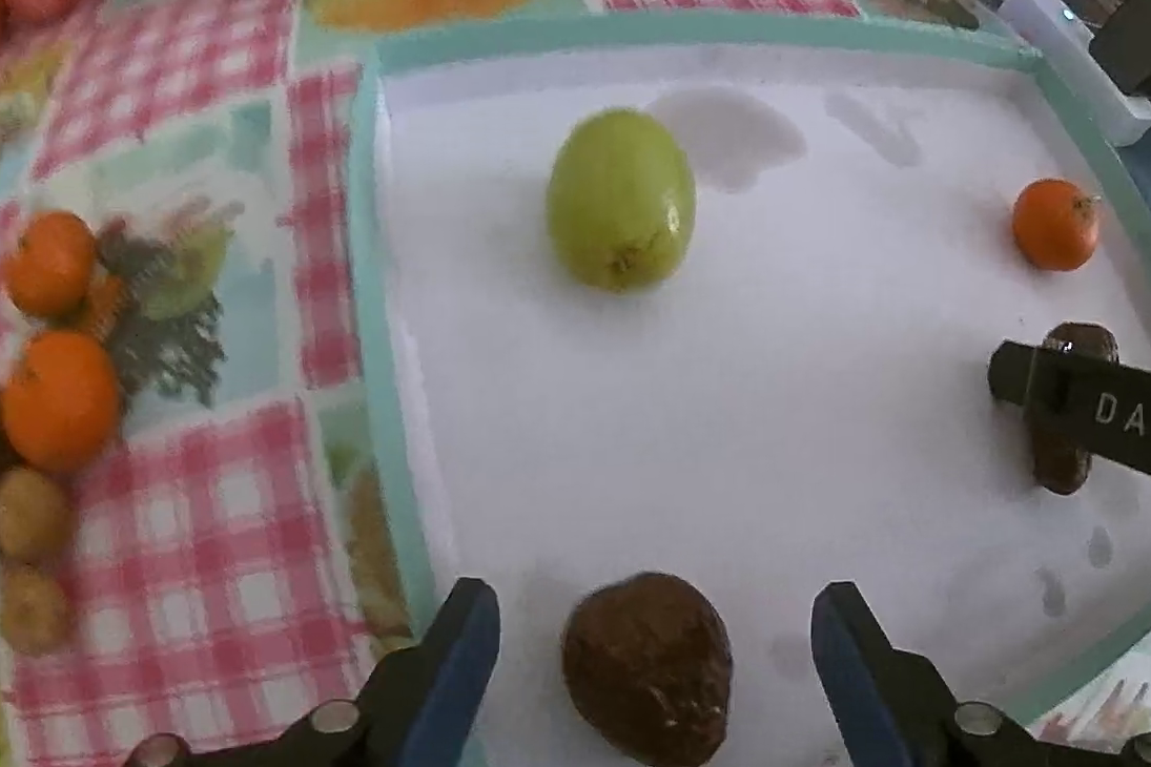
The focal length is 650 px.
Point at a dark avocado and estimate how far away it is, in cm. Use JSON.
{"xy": [646, 671], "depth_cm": 11.7}
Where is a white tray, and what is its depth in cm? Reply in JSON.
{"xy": [744, 438], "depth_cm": 16.7}
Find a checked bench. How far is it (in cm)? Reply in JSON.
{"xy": [198, 522], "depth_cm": 13.7}
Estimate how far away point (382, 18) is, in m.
0.199
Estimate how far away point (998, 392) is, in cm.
18.4
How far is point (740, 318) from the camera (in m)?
0.179
